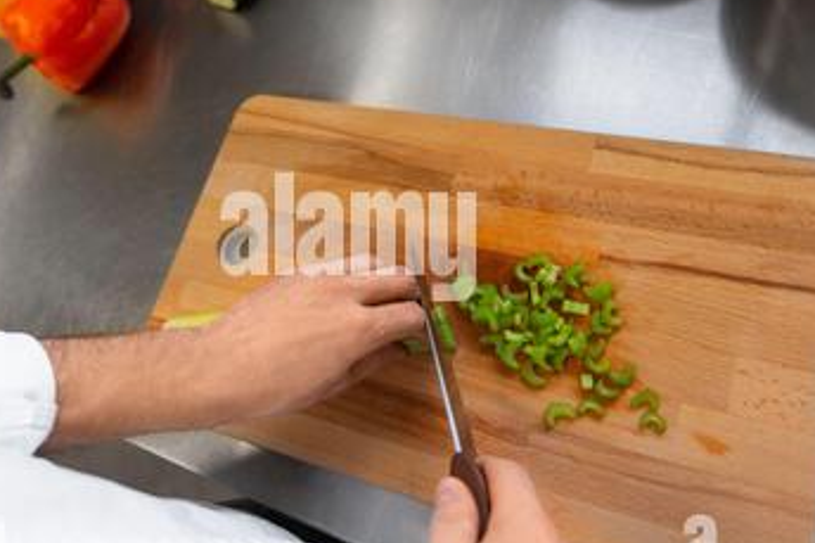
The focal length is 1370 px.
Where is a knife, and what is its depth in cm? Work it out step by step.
Pixel: (456, 413)
Edges: (418, 271), (484, 532)
Span in the image = √((484 - 418)² + (532 - 271)²) = 269 px
Physical span ≈ 14.7 cm
Depth = focal length × physical span / span in the image = 1370 × 14.7 / 269 = 74.9 cm
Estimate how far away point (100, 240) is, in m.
1.050
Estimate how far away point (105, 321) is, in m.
1.013
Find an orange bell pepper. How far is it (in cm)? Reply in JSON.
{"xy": [65, 27], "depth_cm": 105.7}
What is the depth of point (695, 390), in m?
0.821
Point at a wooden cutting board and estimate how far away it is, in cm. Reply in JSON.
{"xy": [678, 302], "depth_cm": 84.4}
